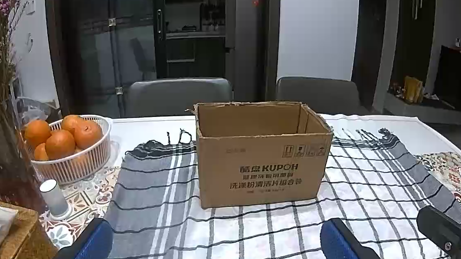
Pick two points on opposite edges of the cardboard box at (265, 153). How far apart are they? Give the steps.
Real span ≈ 20.7 cm
Edge pixels: (262, 102), (268, 203)
Span in the image = √((268 - 262)² + (203 - 102)²) = 101 px
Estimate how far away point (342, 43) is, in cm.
149.6
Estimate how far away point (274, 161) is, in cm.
41.5
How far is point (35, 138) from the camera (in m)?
0.527
